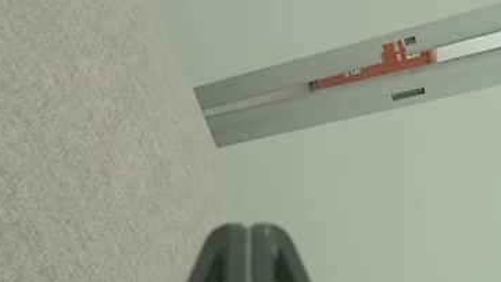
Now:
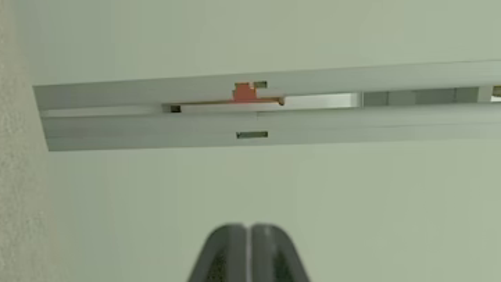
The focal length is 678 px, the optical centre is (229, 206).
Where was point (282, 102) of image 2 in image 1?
[432, 56]
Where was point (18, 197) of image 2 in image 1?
[192, 180]
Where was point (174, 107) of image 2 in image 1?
[319, 85]
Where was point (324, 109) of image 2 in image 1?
[479, 52]
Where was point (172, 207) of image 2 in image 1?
[337, 183]
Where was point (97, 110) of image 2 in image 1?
[248, 101]
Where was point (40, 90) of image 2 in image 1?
[201, 89]
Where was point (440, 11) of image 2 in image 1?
out of view
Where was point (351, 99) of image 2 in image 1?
out of view
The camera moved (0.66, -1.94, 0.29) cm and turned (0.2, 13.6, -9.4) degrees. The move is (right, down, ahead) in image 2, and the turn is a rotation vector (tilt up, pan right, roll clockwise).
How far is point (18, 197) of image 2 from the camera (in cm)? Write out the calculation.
Same point in image 1: (192, 180)
Lens distortion: small
Without the rotation = (192, 180) rotated by (-0.2, -13.6, 9.4) degrees = (31, 162)
Disparity in y = 162 - 197 = -35 px
Pixels from centre = 162 - 206 = -44 px
Depth = (focal length · move down - pixels from centre · move ahead) / disparity = (678 · (-1.94) - (-44) · 0.29) / (-35) = (-1315.32 - (-12.76)) / (-35) = -1302.56 / (-35) = 37.2 cm
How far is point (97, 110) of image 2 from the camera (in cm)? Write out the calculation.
Same point in image 1: (248, 101)
Lens distortion: small
Without the rotation = (248, 101) rotated by (-0.2, -13.6, 9.4) degrees = (103, 93)
Disparity in y = 93 - 110 = -17 px
Pixels from centre = 93 - 206 = -113 px
Depth = (focal length · move down - pixels from centre · move ahead) / disparity = (678 · (-1.94) - (-113) · 0.29) / (-17) = (-1315.32 - (-32.77)) / (-17) = -1282.55 / (-17) = 75.4 cm
